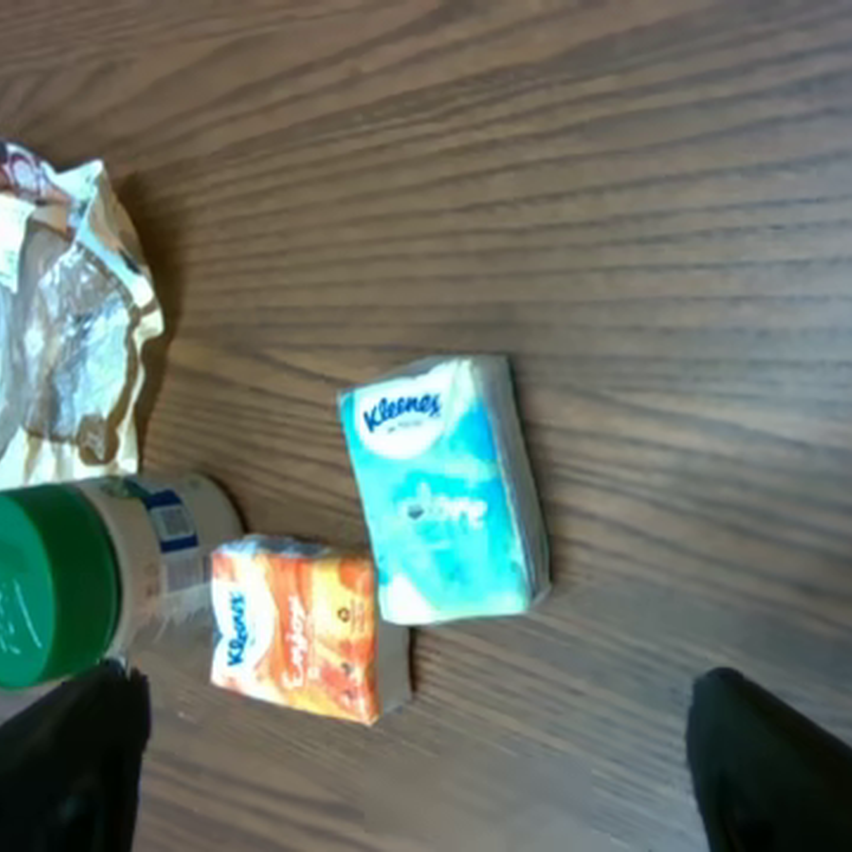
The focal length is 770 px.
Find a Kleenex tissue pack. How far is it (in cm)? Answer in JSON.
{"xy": [431, 417], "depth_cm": 22.1}
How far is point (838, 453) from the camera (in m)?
0.191
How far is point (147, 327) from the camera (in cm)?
31.3
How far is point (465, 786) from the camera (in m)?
0.254
